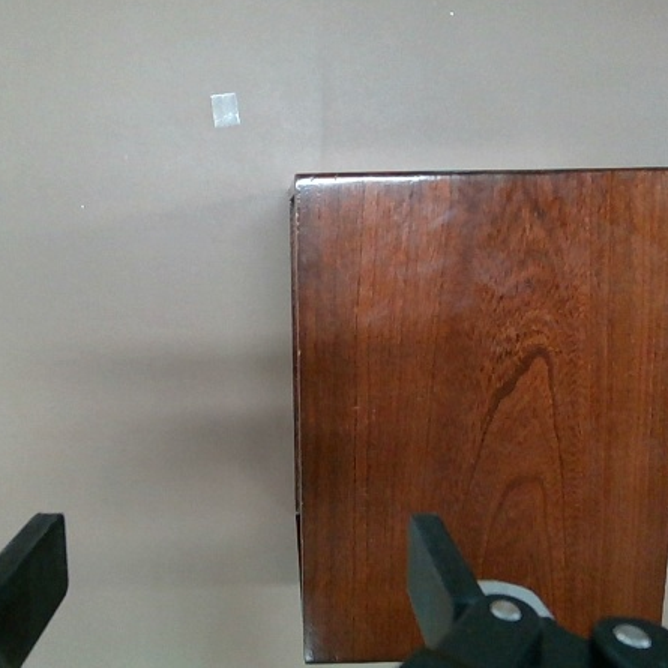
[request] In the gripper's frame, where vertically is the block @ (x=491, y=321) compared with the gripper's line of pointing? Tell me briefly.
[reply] 39 mm up relative to the gripper axis.
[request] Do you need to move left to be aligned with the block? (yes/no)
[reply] no
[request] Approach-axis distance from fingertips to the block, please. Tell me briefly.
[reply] I'd say 215 mm.
